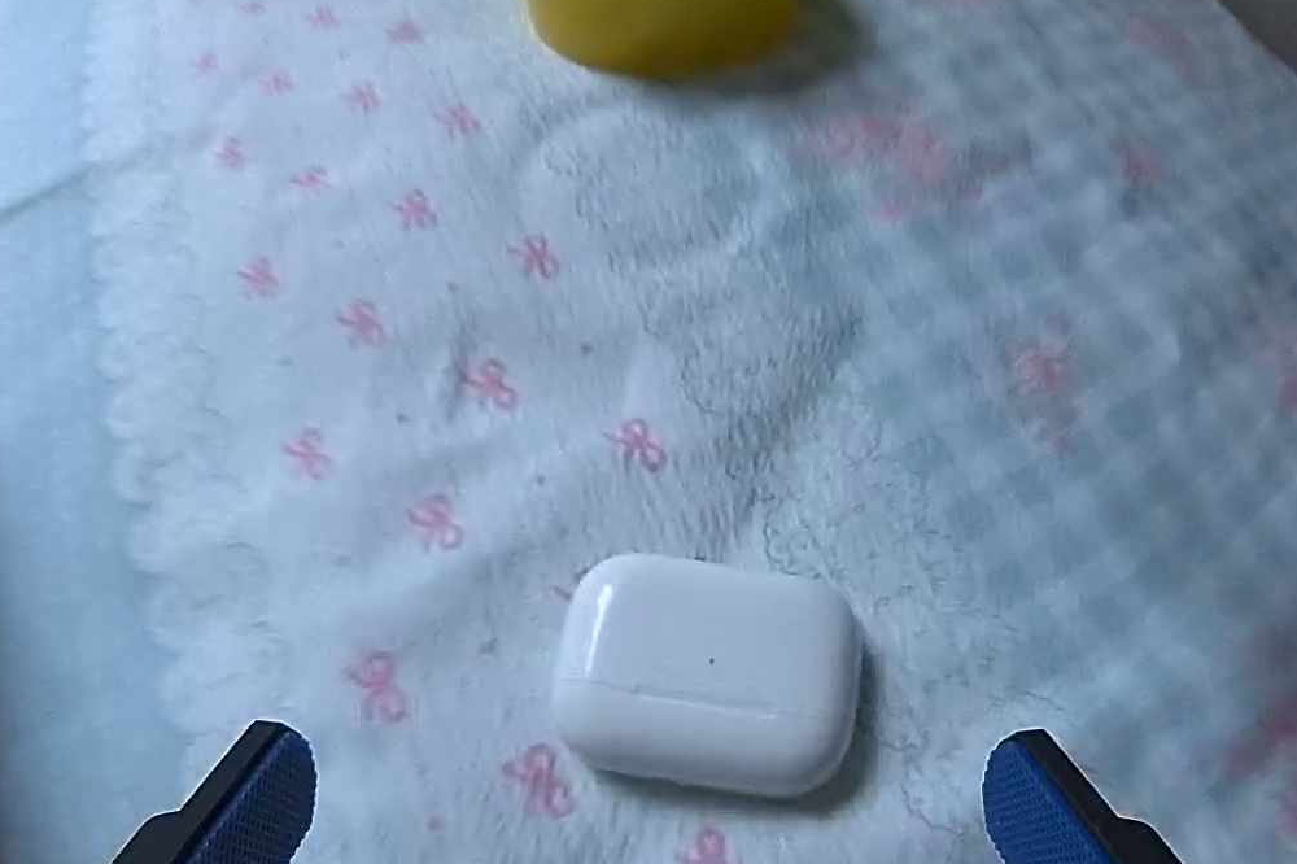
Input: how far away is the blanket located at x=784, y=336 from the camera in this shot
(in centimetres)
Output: ~17.8 centimeters
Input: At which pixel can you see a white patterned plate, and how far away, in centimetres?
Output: No white patterned plate in view
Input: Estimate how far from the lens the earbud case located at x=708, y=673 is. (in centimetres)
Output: ~13.7 centimeters
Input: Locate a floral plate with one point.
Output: No floral plate in view
